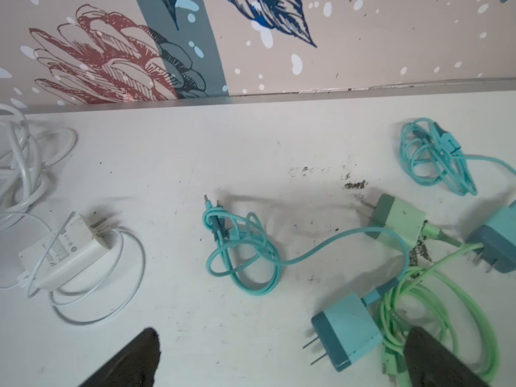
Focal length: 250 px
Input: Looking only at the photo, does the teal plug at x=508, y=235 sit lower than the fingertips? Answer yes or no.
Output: No.
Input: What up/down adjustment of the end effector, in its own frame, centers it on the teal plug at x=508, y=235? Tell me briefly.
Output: Shift 1.7 inches down.
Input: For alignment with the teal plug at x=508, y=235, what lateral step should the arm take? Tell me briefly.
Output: It comes to 8.2 inches right.
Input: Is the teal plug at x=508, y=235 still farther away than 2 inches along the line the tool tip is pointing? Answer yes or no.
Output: yes
